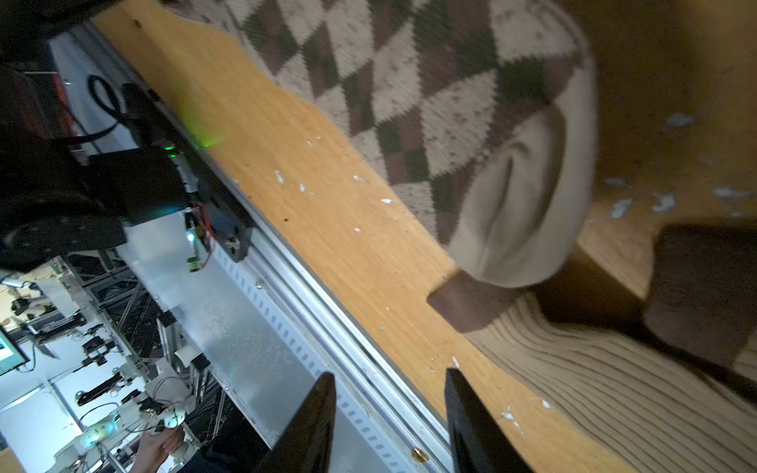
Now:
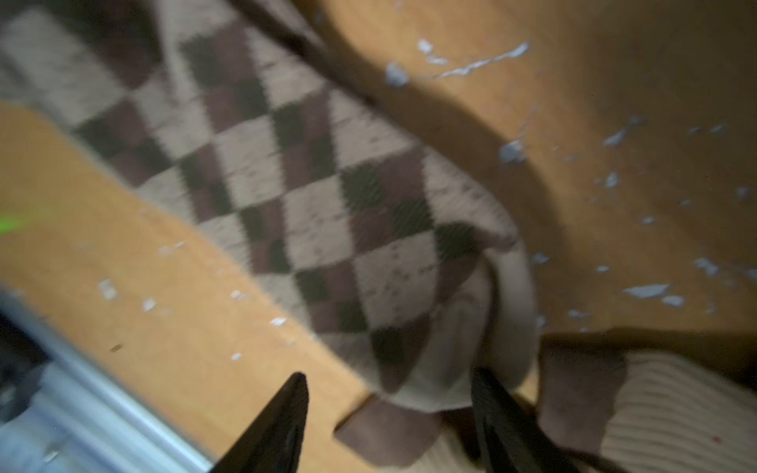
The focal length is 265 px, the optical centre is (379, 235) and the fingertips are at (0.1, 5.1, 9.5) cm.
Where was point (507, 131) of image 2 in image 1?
out of view
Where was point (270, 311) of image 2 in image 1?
[380, 192]
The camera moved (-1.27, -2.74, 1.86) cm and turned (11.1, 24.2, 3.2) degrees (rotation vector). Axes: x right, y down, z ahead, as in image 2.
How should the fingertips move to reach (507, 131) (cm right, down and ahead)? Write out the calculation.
Match in image 1: out of view, so can't triangulate
Depth by eye ≈ 9.5 cm
Right of the camera ≈ 4.6 cm
Down from the camera ≈ -3.5 cm
From the fingertips = (right, down, depth) − fingertips = (4.6, -3.5, 9.5) − (0.1, 5.1, 9.5) = (4.5, -8.6, 0.0) cm
Would closing now pinch that exact spot? no
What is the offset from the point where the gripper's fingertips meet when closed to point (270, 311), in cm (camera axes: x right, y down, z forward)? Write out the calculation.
Match in image 1: (380, 192)
Lens distortion: small, but non-square pixels can throw off triangulation
Depth by eye ≈ 13.1 cm
Right of the camera ≈ -5.4 cm
Down from the camera ≈ 3.5 cm
From the fingertips = (right, down, depth) − fingertips = (-5.4, 3.5, 13.1) − (0.1, 5.1, 9.5) = (-5.5, -1.6, 3.6) cm
Would closing now pinch that exact spot? no
